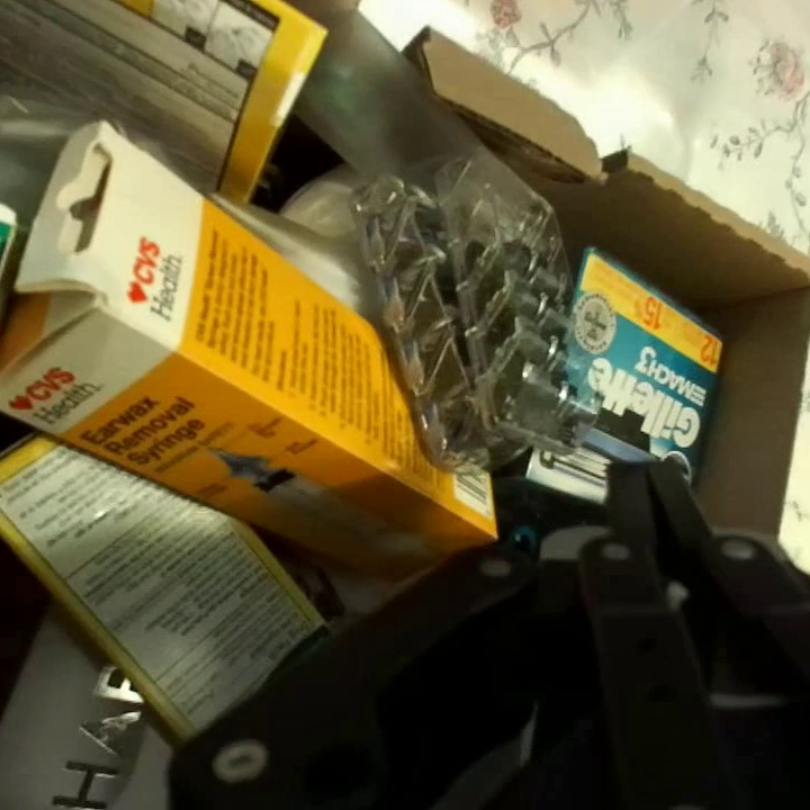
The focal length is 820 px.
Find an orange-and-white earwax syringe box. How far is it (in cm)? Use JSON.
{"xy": [186, 358], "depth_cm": 15.9}
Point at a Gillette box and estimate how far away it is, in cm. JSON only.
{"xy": [650, 347], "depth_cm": 29.3}
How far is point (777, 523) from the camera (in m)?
0.281
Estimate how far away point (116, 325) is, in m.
0.149
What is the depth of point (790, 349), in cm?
30.1
